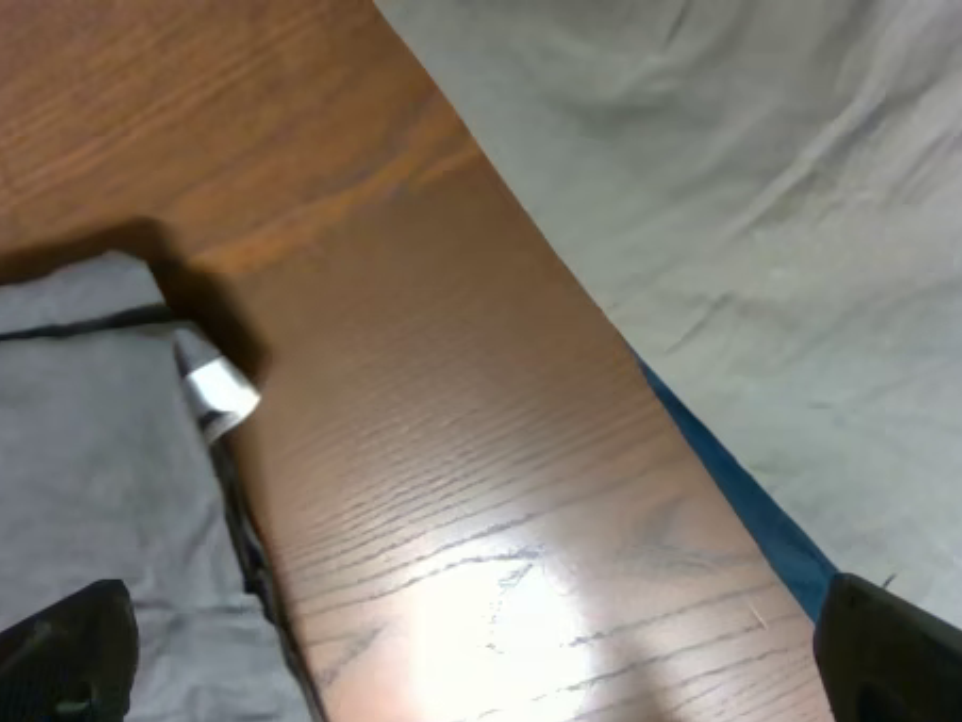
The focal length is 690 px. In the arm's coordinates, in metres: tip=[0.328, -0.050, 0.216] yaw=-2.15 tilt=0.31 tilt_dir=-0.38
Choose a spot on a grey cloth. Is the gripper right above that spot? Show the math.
Grey cloth: at (5, 480)
Going straight down, the gripper lands at: (503, 395)
Offset right in the image ≈ -0.252 m
Offset up in the image ≈ -0.049 m
Image right, in the arm's axes = (cos(yaw), sin(yaw)) = (cos(-2.15), sin(-2.15)) = (-0.547, -0.837)
Image up, in the arm's axes = (-sin(yaw), cos(yaw)) = (0.837, -0.547)
Move = offset right × image right + offset up × image up = -0.252 × (-0.547, -0.837) + (-0.049) × (0.837, -0.547) = (0.097, 0.238) m
New position = tip + move = (0.328, -0.050) + (0.097, 0.238) = (0.425, 0.188) m
Length of the move = √(0.097² + 0.238²) = 0.257 m
Lined up (within 0.02 m)? 0.257 ≥ 0.02, so no
